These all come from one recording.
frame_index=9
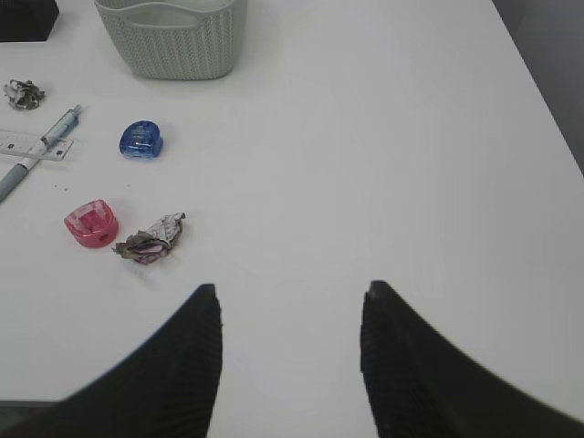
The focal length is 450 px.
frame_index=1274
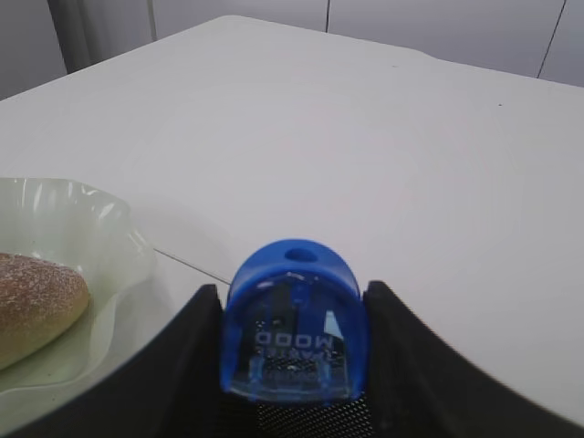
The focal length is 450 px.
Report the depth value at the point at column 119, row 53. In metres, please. 1.330
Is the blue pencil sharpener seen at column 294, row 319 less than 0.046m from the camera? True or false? False.
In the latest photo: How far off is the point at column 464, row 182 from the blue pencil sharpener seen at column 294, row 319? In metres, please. 0.398
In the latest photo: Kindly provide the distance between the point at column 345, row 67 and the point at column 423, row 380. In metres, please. 0.686
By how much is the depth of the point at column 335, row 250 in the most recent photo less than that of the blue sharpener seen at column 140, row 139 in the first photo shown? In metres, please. 0.071
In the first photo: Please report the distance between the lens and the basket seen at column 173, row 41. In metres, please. 0.471
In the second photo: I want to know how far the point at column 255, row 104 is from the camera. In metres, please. 0.603
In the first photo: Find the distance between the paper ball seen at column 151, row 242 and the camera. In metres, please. 0.368
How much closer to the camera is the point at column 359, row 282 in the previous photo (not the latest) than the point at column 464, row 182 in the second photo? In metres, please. 0.080
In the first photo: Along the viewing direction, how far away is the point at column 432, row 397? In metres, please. 0.069
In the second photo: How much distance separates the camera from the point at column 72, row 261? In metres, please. 0.342
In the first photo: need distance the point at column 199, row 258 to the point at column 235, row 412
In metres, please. 0.128
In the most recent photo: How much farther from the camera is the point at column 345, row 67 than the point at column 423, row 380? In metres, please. 0.639
